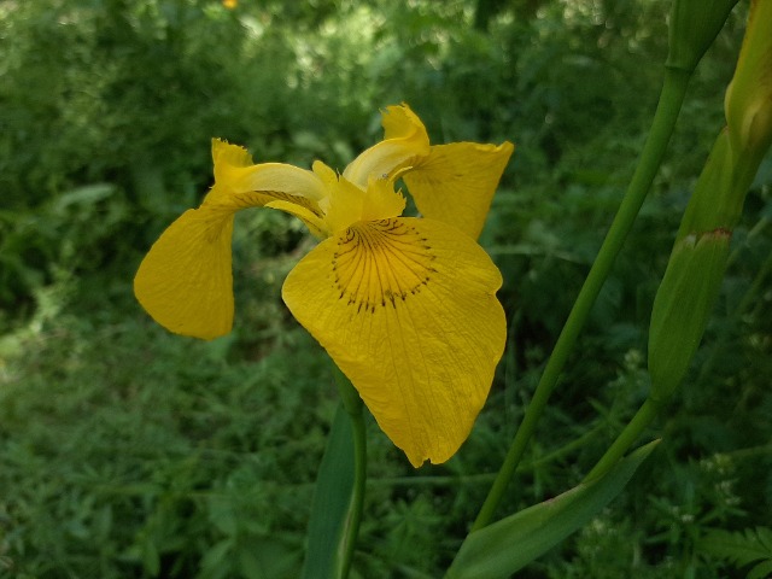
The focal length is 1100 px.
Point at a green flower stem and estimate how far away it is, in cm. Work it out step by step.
Pixel: (595, 278)
Opposite edges: (479, 527), (689, 71)
Size in the image = √((689 − 479)² + (527 − 71)²) = 502 px
Actual size ≈ 10.5 cm
Depth = focal length × actual size / size in the image = 1100 × 10.5 / 502 = 23.0 cm
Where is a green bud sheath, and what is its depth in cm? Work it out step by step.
Pixel: (684, 306)
Opposite edges: (655, 399), (709, 232)
Size in the image = √((709 − 655)² + (399 − 232)²) = 176 px
Actual size ≈ 3.8 cm
Depth = focal length × actual size / size in the image = 1100 × 3.8 / 176 = 23.8 cm
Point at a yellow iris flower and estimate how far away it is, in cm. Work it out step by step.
Pixel: (362, 275)
Opposite edges: (188, 210), (503, 333)
Size in the image = √((503 − 188)² + (333 − 210)²) = 338 px
Actual size ≈ 7.2 cm
Depth = focal length × actual size / size in the image = 1100 × 7.2 / 338 = 23.4 cm
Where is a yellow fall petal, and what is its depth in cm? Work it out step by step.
Pixel: (405, 325)
Opposite edges: (352, 226), (466, 436)
Size in the image = √((466 − 352)² + (436 − 226)²) = 239 px
Actual size ≈ 4.9 cm
Depth = focal length × actual size / size in the image = 1100 × 4.9 / 239 = 22.6 cm
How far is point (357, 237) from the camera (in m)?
0.24
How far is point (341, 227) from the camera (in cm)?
23.6
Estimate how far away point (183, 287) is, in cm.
26.2
